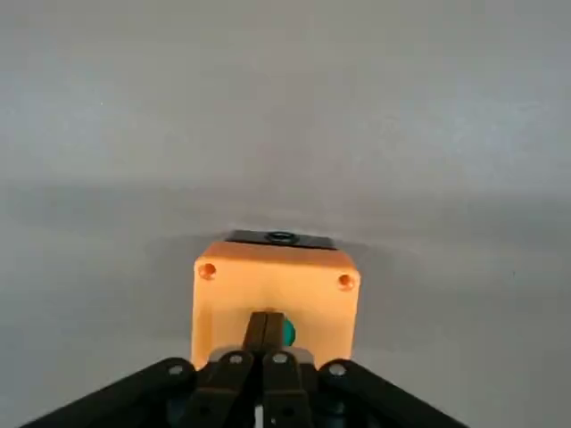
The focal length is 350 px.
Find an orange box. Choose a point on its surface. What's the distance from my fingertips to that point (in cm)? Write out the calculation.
Where the fingertips would meet: at (268, 331), depth ≈ 15.6 cm
Orange box: at (310, 284), depth ≈ 15.9 cm
Ahead = object depth - fingertip depth = 15.9 - 15.6 = 0.3 cm
Right of the fingertips ≈ 1.9 cm
Down from the fingertips ≈ -2.0 cm
Straight-line distance = √(ahead² + right² + down²) = √(0.3² + 1.9² + (-2.0)²) = 2.8 cm
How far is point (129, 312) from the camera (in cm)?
24.5
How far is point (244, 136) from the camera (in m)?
0.227
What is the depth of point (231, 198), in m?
0.233
